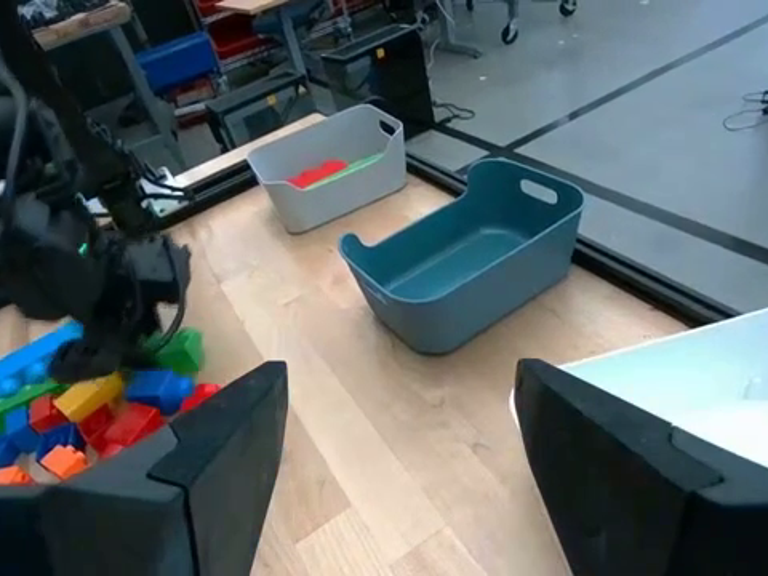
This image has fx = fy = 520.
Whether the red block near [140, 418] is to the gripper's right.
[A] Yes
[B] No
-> B
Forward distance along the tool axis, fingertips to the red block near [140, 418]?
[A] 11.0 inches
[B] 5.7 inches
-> A
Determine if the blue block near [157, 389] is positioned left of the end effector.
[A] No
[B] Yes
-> B
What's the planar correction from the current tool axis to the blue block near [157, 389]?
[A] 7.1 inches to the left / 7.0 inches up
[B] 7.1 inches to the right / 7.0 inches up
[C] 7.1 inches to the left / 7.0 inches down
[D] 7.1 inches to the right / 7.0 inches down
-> C
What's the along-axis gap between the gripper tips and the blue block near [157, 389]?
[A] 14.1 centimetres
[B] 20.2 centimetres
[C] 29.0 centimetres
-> C
